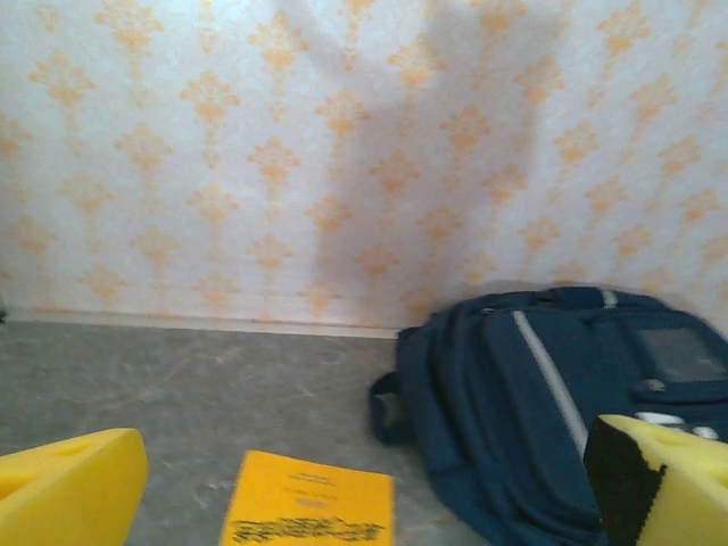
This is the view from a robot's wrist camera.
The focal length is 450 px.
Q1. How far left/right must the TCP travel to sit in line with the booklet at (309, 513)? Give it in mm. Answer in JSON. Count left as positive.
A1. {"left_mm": 47}

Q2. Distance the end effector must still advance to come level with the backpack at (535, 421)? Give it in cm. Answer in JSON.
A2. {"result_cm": 25.8}

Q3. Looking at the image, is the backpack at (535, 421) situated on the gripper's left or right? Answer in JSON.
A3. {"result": "right"}

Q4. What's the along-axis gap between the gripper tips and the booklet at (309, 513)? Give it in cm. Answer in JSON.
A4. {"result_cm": 19.0}

